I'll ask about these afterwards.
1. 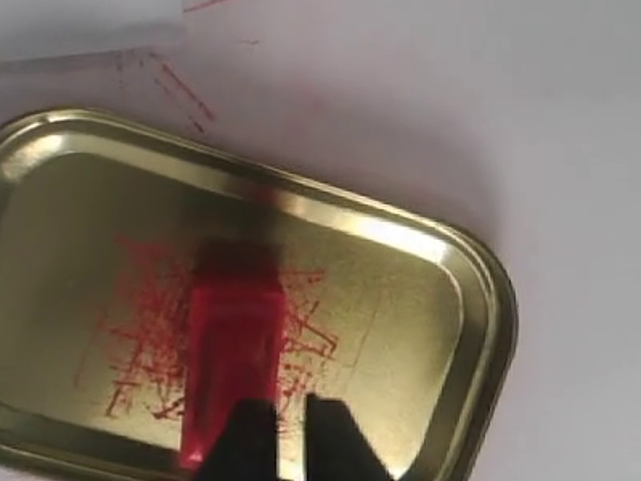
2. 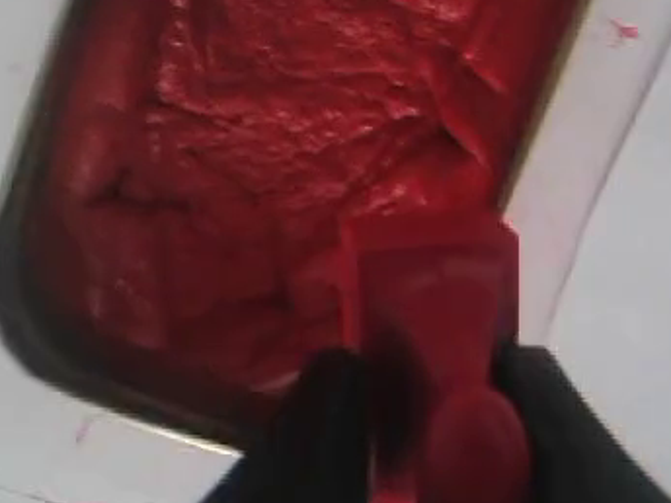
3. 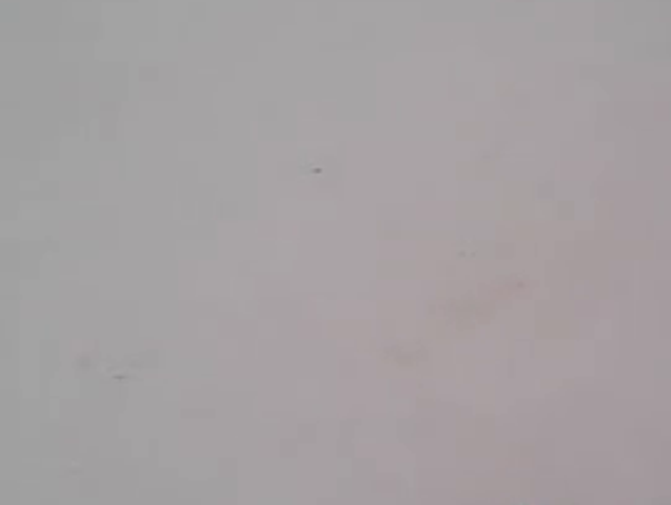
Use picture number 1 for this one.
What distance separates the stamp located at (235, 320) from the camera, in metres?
about 0.170 m

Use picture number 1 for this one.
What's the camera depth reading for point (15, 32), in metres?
about 0.174 m

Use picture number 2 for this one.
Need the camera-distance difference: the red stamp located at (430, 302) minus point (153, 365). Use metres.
about -0.071 m

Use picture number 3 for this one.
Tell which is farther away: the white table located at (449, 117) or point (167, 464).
the white table located at (449, 117)

